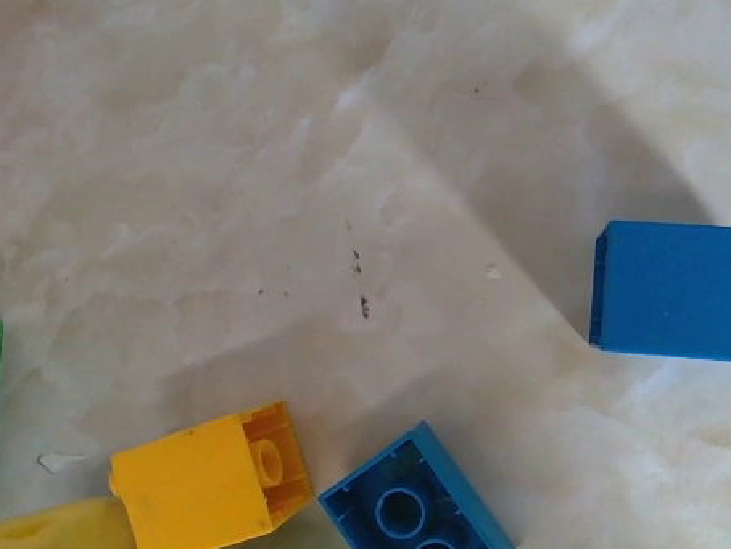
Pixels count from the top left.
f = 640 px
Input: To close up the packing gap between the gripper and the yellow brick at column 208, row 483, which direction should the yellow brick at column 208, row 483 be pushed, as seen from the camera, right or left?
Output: right
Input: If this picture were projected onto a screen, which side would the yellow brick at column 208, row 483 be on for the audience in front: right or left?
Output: left
